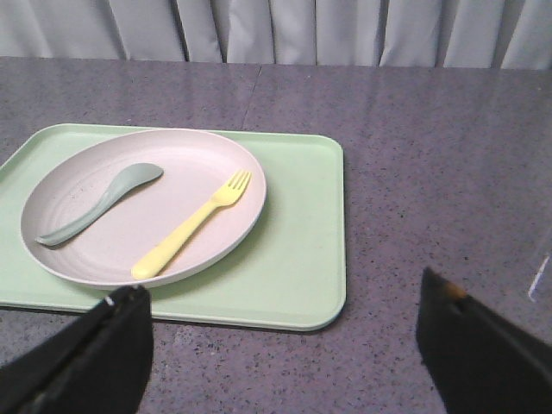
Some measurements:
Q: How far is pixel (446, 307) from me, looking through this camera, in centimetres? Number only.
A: 9.7
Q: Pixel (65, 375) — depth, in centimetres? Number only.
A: 7.5
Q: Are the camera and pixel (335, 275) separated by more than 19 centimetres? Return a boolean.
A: true
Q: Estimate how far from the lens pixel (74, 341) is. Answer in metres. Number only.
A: 0.084
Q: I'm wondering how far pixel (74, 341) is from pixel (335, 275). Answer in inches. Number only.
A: 11.4
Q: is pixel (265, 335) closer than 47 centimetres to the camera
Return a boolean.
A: true
